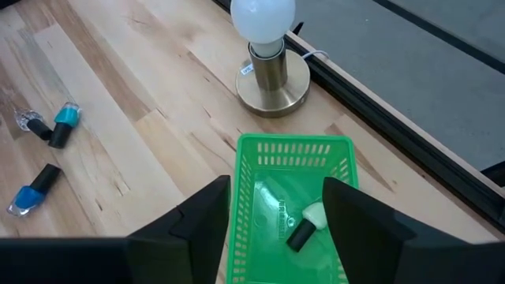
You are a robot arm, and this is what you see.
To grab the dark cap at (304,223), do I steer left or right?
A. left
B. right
B
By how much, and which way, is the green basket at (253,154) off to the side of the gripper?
left 10 millimeters
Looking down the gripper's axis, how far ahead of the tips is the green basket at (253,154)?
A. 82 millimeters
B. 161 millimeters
B
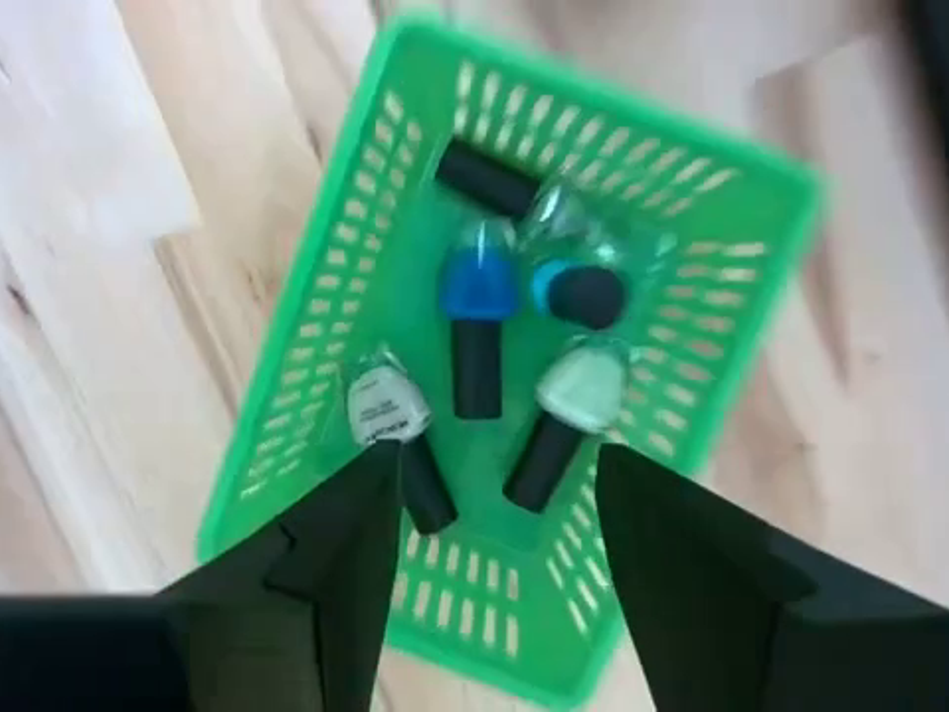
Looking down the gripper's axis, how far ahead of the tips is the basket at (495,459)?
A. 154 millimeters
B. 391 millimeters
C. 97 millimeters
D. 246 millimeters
C
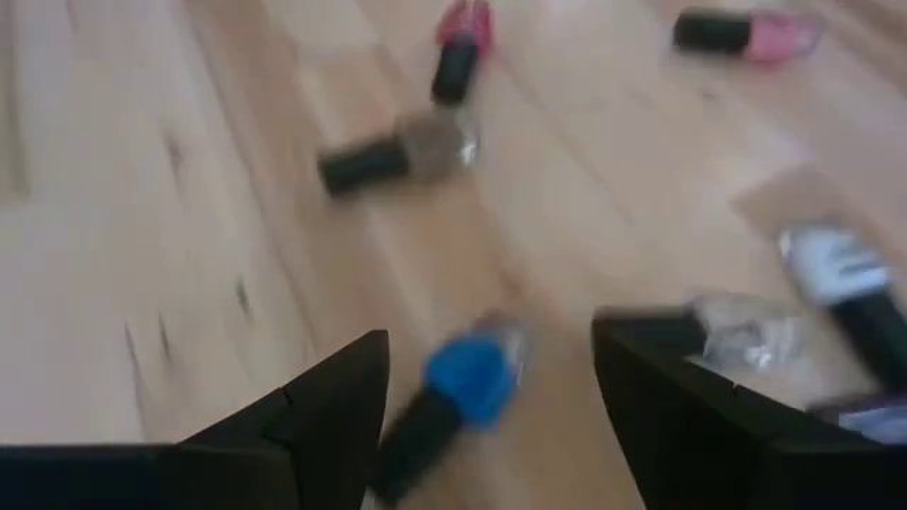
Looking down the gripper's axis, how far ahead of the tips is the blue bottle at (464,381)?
17 millimeters
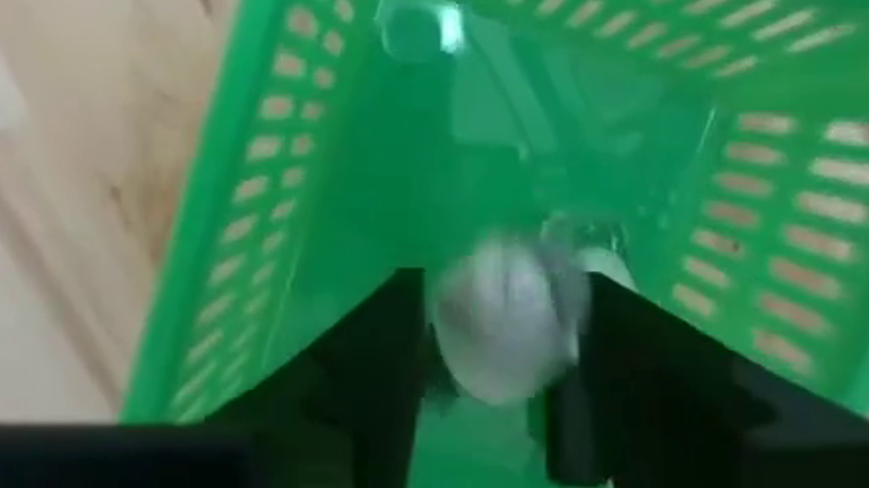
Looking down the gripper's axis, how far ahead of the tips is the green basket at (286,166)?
18 millimeters
